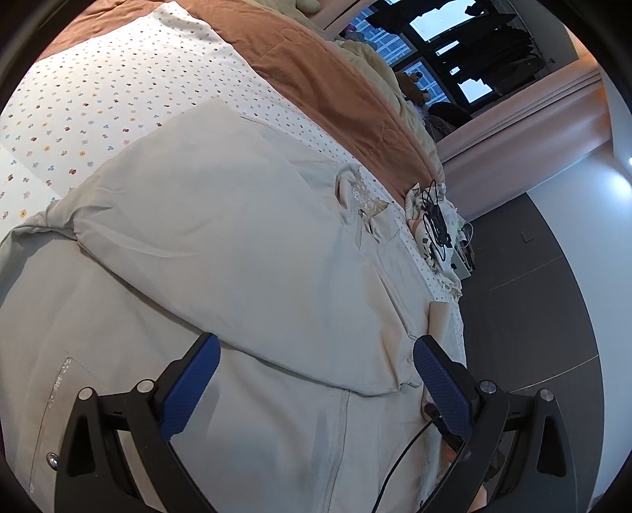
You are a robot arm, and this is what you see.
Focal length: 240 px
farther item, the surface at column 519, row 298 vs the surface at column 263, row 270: the surface at column 519, row 298
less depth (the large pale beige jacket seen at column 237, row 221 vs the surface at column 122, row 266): the surface at column 122, row 266
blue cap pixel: no blue cap in this image
